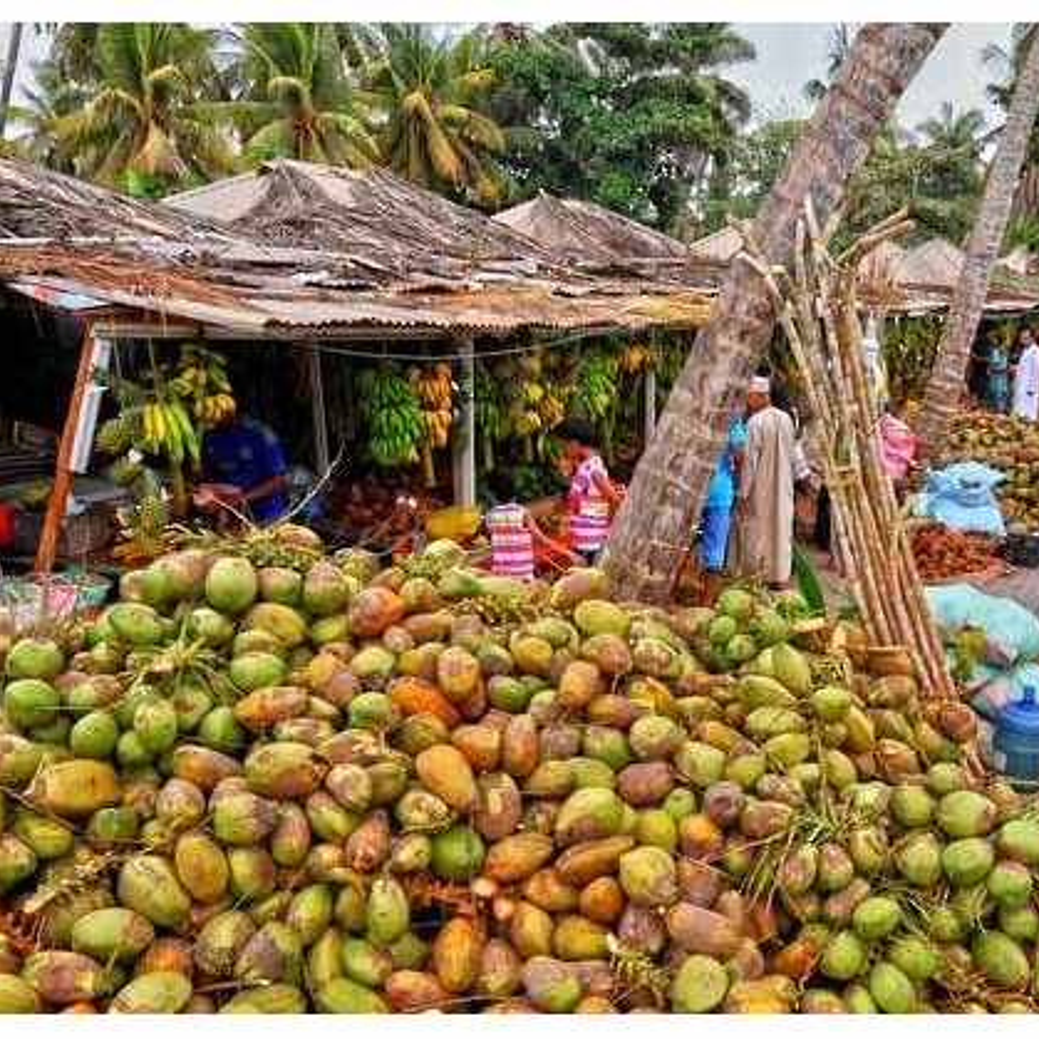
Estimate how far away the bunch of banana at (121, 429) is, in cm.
611.7
